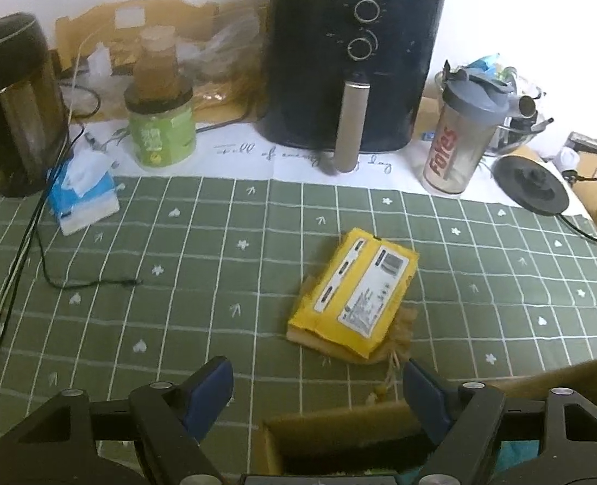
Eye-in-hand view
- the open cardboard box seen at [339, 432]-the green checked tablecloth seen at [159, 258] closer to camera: The open cardboard box.
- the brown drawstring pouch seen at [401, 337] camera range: 40.2 cm.
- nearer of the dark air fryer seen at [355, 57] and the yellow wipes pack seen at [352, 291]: The yellow wipes pack.
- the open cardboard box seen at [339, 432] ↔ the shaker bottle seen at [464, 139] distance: 43.0 cm.
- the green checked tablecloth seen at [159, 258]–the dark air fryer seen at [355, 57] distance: 35.3 cm.
